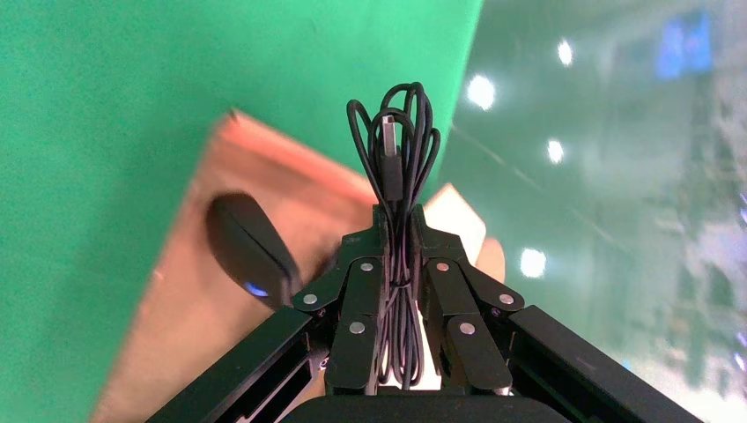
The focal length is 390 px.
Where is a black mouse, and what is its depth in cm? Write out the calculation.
Location: (247, 246)
Endpoints: (223, 269), (278, 234)
Size in pixels = √((278 - 223)² + (269 - 234)²) = 65 px
True size ≈ 4.8 cm
Distance from the camera = focal length · true size / size in pixels = 390 · 4.8 / 65 = 28.8 cm
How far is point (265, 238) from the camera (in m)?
0.282
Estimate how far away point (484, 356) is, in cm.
8.0
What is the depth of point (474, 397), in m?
0.066
